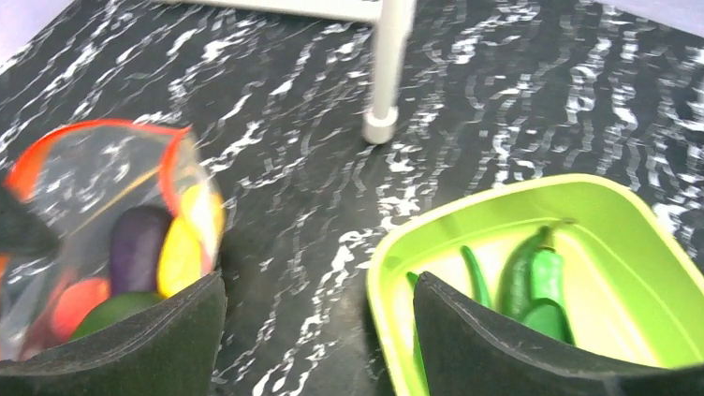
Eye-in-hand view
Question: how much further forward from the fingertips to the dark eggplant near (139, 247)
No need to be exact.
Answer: It's 6 inches.

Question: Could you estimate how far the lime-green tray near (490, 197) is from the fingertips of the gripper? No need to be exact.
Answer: My estimate: 11 inches.

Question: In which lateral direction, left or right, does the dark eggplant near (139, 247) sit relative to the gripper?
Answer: From what I can see, left.

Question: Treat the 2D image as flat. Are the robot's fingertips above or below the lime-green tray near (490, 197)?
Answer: In the 2D image, the robot's fingertips are below the lime-green tray near (490, 197).

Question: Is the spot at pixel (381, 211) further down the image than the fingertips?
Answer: No.

